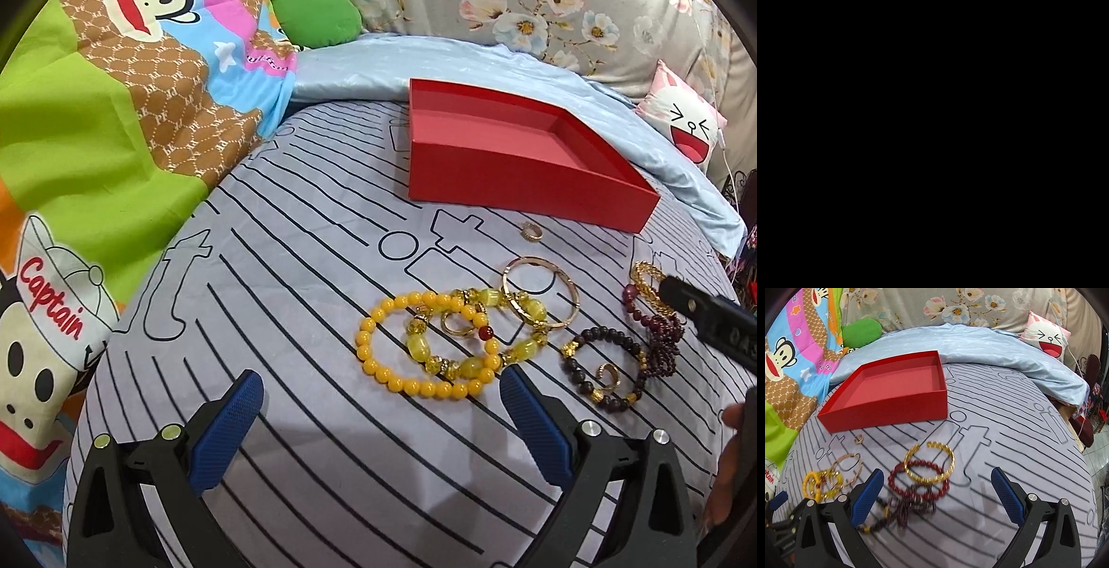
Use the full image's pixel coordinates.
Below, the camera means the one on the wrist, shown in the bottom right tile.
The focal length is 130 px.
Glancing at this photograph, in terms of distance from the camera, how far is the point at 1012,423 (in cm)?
18.7

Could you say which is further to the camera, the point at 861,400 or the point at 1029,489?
the point at 861,400

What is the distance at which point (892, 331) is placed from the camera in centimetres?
83.4

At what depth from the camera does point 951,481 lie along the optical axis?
141mm

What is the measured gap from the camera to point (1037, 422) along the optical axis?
0.603 ft

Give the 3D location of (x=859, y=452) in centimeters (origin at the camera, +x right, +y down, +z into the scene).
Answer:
(-11.8, 2.9, 17.5)

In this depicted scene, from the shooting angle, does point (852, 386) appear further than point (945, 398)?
Yes

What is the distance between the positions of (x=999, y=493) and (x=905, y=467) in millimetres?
107

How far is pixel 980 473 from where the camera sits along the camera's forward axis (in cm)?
14.4

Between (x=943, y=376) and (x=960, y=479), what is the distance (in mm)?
155

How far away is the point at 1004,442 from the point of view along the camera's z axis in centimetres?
16.8

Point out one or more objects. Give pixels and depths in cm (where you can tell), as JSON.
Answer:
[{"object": "gold cuff bangle", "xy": [930, 462]}, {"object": "dark red bead bracelet", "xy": [915, 482]}, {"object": "bed", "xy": [1012, 421], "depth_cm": 19.0}, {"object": "small ring", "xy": [859, 438]}]

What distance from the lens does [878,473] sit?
103mm

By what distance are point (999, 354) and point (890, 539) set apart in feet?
1.678

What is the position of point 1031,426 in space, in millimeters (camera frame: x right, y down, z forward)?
(154, -11, 179)

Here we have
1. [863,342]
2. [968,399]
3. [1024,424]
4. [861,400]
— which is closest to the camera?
[1024,424]

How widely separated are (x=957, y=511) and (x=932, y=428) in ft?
0.393

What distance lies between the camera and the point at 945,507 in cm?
12.3
